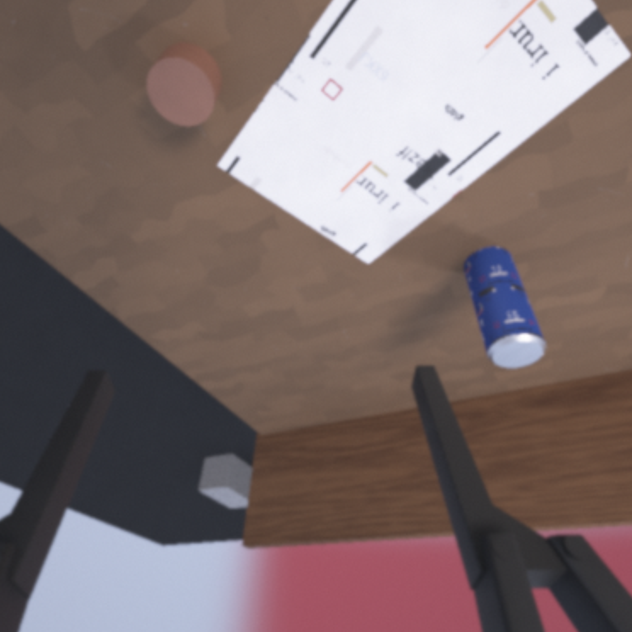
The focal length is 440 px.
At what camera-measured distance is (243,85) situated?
0.37 metres

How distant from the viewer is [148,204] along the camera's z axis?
474mm

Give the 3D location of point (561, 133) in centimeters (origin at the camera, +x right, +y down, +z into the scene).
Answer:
(22.2, -16.6, 40.1)

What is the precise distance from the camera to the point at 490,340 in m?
0.44

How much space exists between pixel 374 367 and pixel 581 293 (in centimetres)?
30.0

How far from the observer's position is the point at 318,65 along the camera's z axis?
360mm

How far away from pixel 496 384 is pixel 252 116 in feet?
1.86

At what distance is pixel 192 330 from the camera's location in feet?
2.12

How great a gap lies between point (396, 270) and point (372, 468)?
386mm

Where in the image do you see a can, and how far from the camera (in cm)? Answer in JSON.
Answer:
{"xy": [503, 308], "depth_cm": 44.3}

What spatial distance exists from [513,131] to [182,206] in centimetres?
34.0

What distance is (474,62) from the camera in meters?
0.36

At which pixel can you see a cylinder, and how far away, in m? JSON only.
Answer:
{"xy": [184, 84], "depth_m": 0.342}

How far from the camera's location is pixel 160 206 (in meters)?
0.47

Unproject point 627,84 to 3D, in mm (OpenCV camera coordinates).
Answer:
(258, -193, 367)

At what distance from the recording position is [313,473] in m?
0.81
